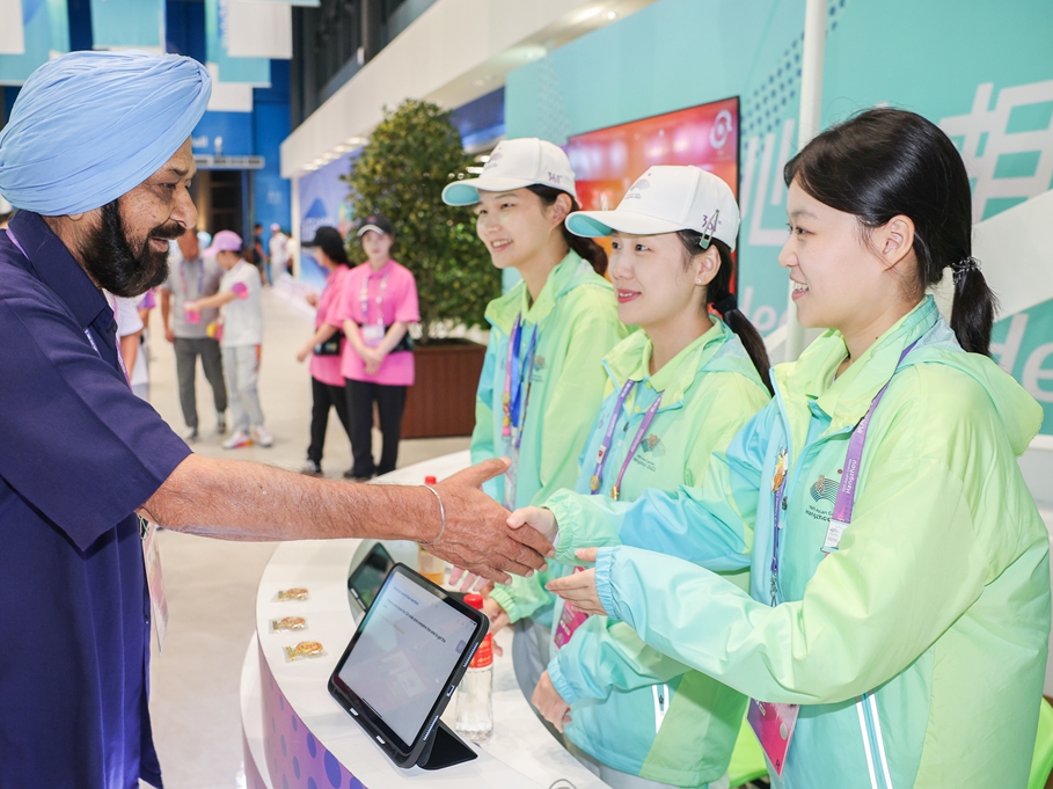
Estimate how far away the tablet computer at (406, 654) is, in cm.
140.4
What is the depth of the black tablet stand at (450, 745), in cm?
135.0
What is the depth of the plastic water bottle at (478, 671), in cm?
178.7
